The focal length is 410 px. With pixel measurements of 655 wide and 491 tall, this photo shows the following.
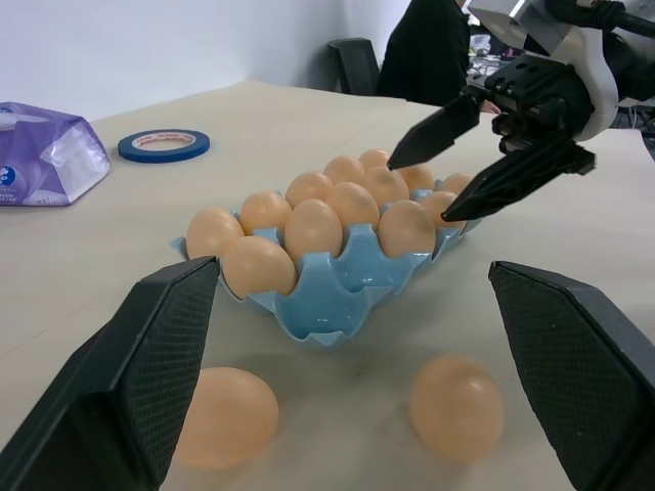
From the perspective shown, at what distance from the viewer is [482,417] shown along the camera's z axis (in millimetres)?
157

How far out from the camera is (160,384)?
2.65 inches

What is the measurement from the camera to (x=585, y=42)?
0.202 m

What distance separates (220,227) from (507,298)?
8.04 inches

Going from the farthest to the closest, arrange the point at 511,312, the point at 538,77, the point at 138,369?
1. the point at 538,77
2. the point at 511,312
3. the point at 138,369

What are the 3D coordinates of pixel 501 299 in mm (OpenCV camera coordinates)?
(44, 12, 100)

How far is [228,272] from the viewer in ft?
0.759

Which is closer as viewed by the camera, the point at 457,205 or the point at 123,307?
the point at 123,307

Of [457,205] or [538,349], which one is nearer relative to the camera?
[538,349]

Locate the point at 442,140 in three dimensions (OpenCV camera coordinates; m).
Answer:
(0.088, -0.081, 0.303)

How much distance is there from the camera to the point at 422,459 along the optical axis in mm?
179

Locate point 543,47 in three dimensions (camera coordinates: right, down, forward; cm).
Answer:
(11.7, -10.9, 21.5)

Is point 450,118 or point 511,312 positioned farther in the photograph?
point 450,118

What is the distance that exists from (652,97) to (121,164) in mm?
513

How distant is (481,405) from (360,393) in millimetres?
71

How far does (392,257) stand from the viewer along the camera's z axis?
0.274m

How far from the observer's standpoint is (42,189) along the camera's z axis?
1.276ft

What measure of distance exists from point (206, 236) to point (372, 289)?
0.368ft

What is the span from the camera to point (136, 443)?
0.201 feet

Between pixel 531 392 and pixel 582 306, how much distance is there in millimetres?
24

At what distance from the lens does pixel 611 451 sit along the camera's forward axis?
0.061 m

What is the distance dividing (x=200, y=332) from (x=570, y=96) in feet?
0.746

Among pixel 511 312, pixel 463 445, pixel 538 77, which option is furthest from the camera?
pixel 538 77
